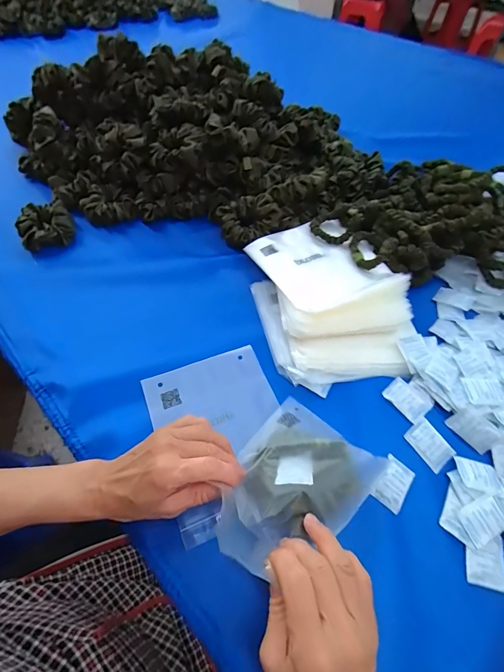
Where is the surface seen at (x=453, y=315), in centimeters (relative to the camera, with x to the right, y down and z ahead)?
(27.6, -2.8, 45.9)

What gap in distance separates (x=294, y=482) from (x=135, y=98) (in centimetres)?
66.5

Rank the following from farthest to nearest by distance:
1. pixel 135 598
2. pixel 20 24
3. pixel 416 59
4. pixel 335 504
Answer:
pixel 416 59, pixel 20 24, pixel 135 598, pixel 335 504

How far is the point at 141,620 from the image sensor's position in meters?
0.40

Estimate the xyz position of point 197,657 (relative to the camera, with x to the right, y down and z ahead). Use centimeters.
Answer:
(-6.5, 38.2, 39.8)

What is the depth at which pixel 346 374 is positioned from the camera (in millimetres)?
398

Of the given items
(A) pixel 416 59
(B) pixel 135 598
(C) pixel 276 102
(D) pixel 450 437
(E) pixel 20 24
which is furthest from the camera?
(A) pixel 416 59

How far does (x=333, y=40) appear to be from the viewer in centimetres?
134.1

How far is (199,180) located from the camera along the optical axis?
22.01 inches

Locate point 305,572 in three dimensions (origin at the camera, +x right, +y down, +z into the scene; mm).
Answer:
(35, 158, 224)

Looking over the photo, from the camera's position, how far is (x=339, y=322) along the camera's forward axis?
0.40 meters

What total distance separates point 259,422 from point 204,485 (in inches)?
4.03

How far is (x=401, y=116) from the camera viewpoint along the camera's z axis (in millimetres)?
1432

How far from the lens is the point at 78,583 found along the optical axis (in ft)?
1.29

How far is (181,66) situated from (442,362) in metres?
0.63

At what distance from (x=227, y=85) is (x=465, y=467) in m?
0.71

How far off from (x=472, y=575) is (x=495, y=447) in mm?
124

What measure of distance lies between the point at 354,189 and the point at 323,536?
0.50 meters

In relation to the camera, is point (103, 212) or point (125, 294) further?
point (103, 212)

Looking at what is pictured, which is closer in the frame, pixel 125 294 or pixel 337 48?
pixel 125 294

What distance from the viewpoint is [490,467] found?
344 mm

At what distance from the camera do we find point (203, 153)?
20.69 inches

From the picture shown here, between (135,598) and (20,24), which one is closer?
(135,598)
